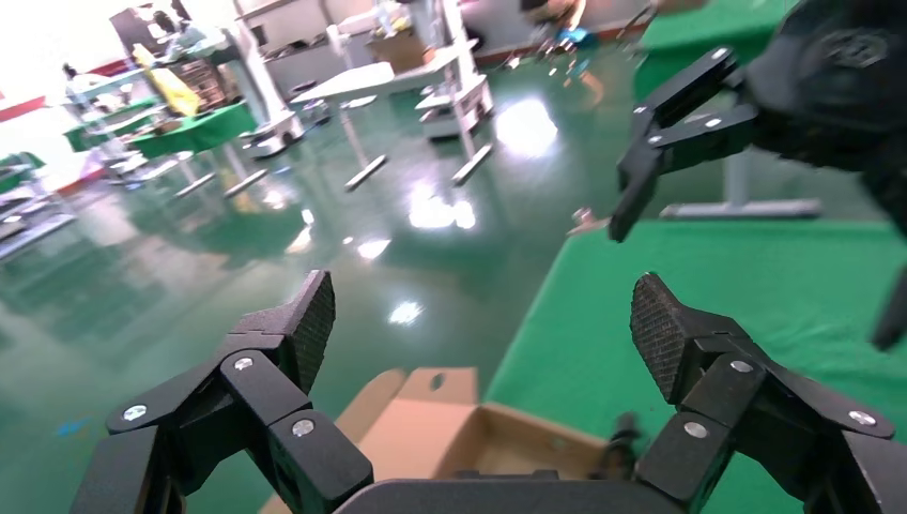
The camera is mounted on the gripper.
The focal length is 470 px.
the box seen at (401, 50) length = 33 centimetres
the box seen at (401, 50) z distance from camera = 294 centimetres
